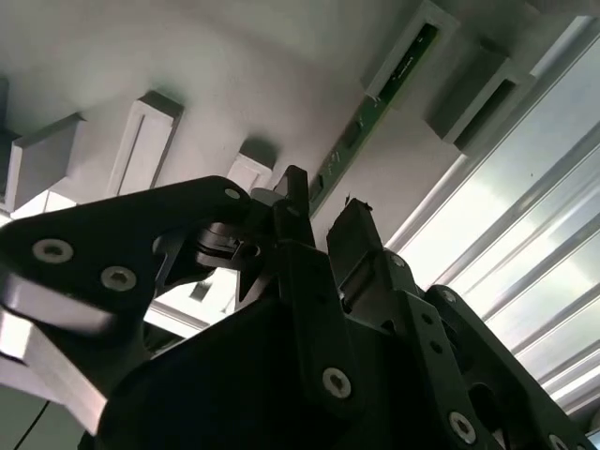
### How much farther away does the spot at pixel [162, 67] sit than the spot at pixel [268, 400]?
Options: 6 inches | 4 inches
4 inches

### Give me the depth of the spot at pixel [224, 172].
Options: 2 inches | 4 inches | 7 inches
7 inches

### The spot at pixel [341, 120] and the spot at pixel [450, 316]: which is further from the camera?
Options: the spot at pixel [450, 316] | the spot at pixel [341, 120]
the spot at pixel [341, 120]

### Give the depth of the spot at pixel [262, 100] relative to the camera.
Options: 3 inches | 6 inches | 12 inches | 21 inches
6 inches

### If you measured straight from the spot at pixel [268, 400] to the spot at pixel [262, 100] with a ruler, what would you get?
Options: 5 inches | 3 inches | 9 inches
5 inches

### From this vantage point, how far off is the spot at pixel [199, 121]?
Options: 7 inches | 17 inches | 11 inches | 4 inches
7 inches

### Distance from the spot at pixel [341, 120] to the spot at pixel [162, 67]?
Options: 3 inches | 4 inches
3 inches

